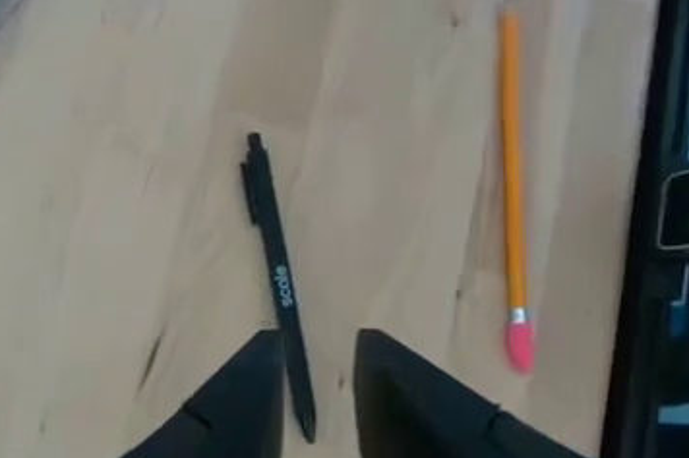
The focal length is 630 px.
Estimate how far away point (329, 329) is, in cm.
29.6
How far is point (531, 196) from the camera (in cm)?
33.0
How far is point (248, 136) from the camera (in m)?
0.301
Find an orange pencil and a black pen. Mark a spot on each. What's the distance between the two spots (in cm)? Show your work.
Orange pencil: at (519, 335), depth ≈ 30.9 cm
Black pen: at (258, 171), depth ≈ 29.7 cm
Gap across the image ≈ 15.1 cm
Depth gap = 30.9 − 29.7 = 1.2 cm
Total distance = √(gap across the image² + depth gap²) = √(15.1² + 1.2²) = 15.1 cm
